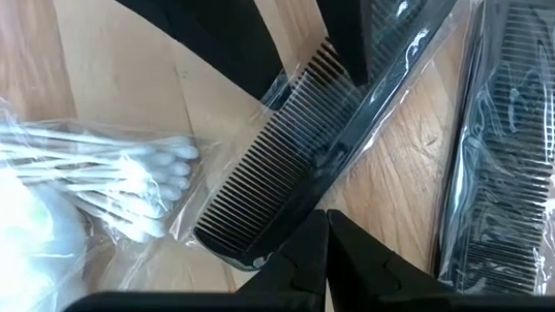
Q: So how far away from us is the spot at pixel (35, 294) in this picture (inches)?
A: 5.2
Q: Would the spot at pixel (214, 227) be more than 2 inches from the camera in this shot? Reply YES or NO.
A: YES.
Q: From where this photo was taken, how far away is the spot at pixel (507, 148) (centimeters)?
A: 11.4
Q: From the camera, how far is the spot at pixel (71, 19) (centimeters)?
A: 14.3
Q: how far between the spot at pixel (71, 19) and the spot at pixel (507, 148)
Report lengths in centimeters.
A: 17.6
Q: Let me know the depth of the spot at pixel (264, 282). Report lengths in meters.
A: 0.061
